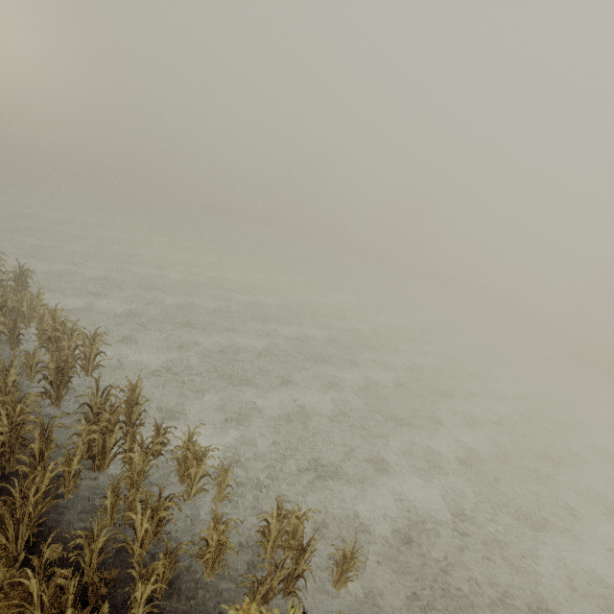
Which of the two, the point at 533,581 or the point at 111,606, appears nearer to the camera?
the point at 111,606

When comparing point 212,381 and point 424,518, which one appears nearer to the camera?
point 424,518

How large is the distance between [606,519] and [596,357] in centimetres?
2871

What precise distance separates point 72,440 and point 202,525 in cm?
426

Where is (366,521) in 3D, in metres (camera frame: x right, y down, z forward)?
(1.63, 5.92, 8.48)

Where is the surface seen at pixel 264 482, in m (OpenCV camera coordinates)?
(-1.22, 4.99, 8.74)

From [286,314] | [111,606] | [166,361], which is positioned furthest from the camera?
[286,314]

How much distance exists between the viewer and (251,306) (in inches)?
829

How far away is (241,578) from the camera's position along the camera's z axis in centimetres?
641

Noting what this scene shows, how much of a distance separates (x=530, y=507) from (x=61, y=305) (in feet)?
68.6

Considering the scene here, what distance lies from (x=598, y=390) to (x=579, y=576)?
22859mm

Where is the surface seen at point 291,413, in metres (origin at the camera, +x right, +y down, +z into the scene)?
(-0.61, 4.10, 11.77)

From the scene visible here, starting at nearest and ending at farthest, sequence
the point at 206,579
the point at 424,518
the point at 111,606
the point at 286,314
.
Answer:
the point at 111,606 < the point at 206,579 < the point at 424,518 < the point at 286,314

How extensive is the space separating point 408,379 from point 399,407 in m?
3.31

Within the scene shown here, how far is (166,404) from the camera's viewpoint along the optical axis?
34.4 ft

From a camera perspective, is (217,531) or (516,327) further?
(516,327)

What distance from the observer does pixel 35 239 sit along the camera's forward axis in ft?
70.9

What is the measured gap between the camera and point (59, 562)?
5.78m

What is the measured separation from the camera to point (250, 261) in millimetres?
34781

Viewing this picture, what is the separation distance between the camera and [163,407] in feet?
33.9

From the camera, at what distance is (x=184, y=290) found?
67.2 feet
